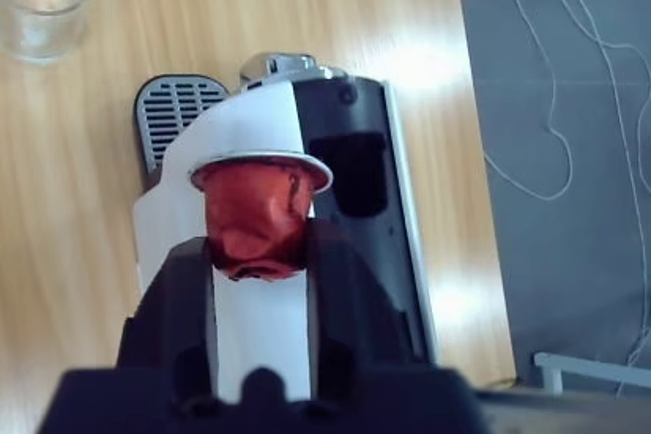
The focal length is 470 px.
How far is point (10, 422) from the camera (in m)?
0.33
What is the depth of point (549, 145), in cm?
179.8
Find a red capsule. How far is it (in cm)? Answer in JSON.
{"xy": [260, 220], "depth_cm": 11.4}
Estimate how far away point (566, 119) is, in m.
1.86
